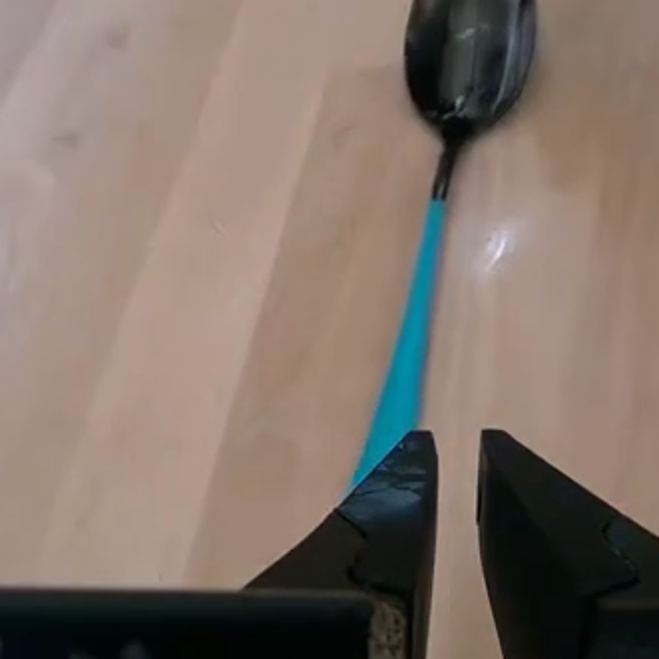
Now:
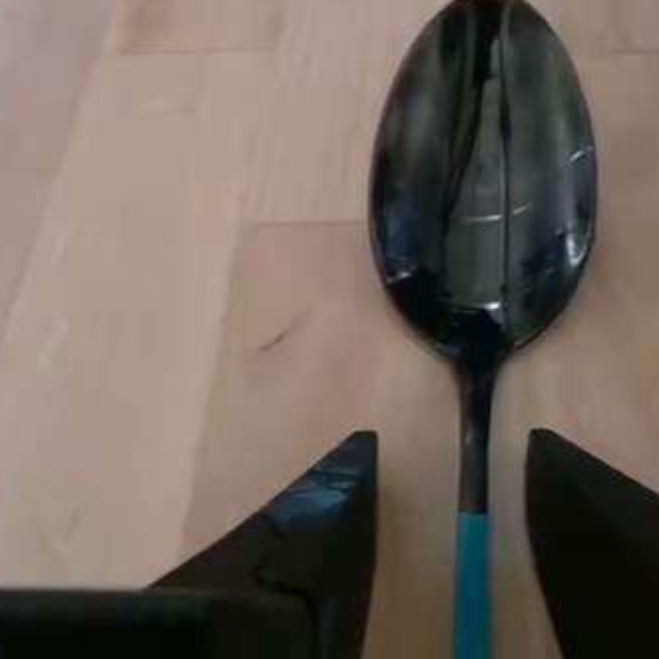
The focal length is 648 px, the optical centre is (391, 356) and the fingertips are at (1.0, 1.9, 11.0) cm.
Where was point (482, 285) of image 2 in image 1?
[457, 83]
